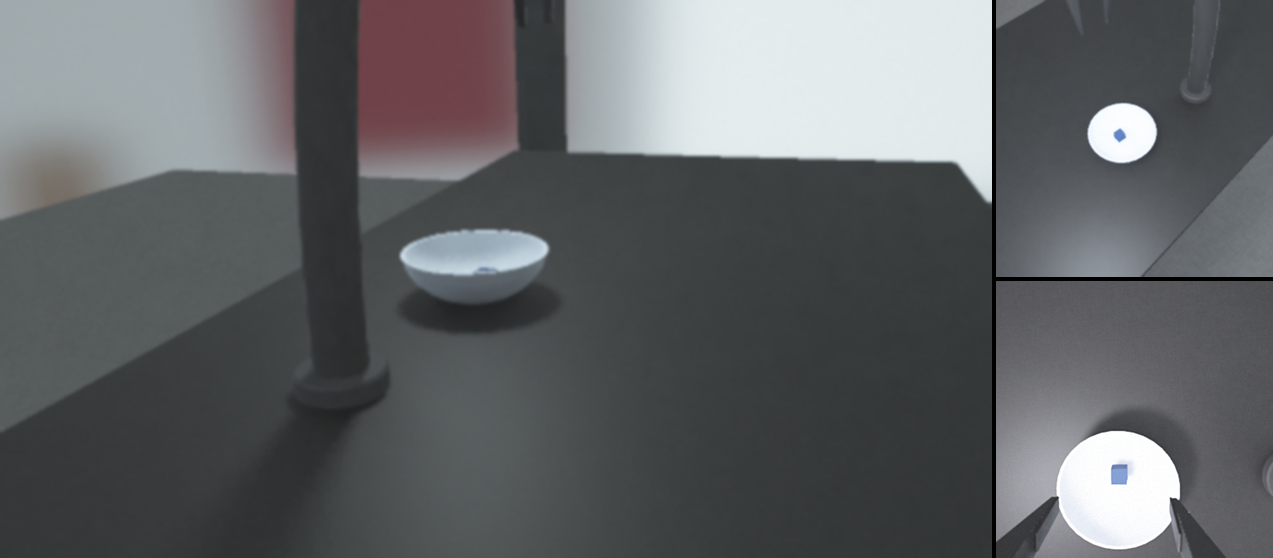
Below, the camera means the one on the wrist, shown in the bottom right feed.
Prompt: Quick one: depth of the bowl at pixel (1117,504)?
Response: 0.475 meters

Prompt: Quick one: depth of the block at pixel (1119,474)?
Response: 0.443 meters

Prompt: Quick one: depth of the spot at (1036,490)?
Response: 0.479 meters

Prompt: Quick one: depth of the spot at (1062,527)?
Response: 0.487 meters

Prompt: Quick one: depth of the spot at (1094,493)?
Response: 0.472 meters

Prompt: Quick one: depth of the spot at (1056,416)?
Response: 0.462 meters

